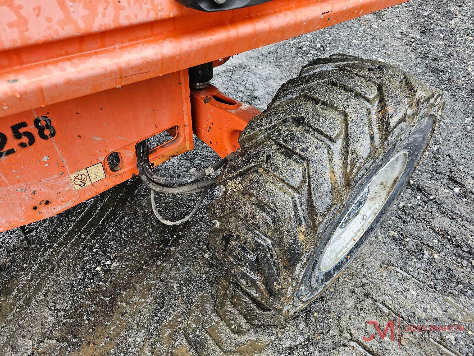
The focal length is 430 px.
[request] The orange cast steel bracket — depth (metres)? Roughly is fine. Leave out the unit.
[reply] 1.4
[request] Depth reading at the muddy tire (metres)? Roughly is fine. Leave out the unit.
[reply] 1.0
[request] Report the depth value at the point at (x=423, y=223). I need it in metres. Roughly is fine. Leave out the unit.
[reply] 1.7
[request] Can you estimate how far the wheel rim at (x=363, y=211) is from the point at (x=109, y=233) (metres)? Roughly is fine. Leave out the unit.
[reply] 1.0
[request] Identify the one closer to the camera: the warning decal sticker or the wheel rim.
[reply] warning decal sticker
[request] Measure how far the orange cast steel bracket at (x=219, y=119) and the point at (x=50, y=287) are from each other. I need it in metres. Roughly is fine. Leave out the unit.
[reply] 0.8
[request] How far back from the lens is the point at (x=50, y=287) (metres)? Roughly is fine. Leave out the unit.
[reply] 1.5
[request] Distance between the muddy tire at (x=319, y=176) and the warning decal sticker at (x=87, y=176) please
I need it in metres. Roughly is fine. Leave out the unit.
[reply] 0.6
